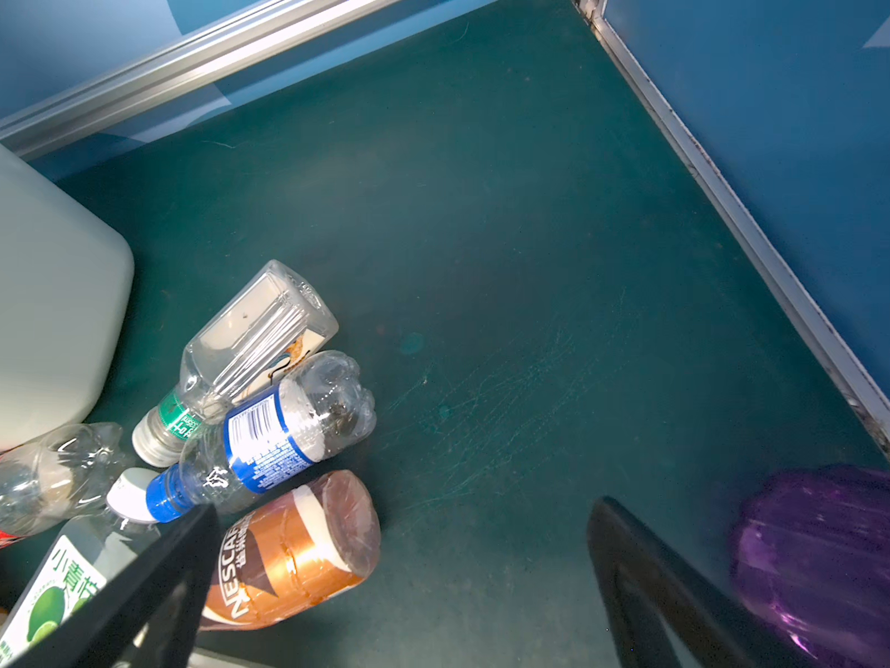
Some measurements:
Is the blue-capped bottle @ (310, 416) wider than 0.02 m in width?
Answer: Yes
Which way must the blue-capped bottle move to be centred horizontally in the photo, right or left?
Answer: Right
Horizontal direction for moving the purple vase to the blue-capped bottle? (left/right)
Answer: Left
